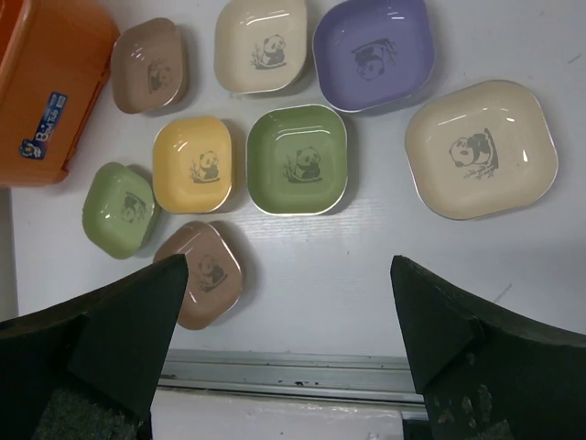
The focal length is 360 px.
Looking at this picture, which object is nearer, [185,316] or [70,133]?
[185,316]

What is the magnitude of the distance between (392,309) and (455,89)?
284mm

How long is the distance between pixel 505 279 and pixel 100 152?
26.36 inches

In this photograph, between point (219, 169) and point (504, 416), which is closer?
point (504, 416)

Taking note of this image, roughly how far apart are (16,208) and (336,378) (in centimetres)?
71.3

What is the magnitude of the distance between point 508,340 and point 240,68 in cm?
54.8

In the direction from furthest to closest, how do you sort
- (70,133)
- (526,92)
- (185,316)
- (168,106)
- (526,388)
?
(70,133)
(168,106)
(185,316)
(526,92)
(526,388)

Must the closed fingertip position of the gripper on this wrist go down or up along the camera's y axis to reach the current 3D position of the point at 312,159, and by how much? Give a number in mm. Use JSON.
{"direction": "up", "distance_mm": 100}

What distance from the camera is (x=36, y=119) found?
22.06 inches

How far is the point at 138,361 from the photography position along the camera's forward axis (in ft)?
0.350

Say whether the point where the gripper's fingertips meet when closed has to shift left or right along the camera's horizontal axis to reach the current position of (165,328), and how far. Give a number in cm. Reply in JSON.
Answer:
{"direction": "left", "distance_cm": 4.2}

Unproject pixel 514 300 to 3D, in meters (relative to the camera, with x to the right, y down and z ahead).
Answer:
(0.246, 0.095, 0.411)

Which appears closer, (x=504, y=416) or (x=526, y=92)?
(x=504, y=416)

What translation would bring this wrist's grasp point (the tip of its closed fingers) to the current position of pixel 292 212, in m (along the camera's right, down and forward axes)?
(-0.006, -0.026, 0.336)

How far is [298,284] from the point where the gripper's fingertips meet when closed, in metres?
0.364

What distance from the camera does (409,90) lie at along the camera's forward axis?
17.58 inches

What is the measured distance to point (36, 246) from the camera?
2.308ft

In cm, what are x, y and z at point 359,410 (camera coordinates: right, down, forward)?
(7.6, 25.2, 46.6)

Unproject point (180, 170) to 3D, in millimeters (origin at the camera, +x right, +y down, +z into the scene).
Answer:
(-193, -76, 575)

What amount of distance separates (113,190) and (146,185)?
0.075 metres

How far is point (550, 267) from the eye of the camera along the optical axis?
1.306 feet

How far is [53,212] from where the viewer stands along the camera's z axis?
27.02 inches

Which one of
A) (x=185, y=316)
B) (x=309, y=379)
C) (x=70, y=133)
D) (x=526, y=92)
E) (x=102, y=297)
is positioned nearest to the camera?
(x=102, y=297)

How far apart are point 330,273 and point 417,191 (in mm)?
159

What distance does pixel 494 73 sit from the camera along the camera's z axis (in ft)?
1.377

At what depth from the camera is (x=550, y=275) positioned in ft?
1.306

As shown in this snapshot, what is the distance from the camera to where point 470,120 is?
0.427 meters
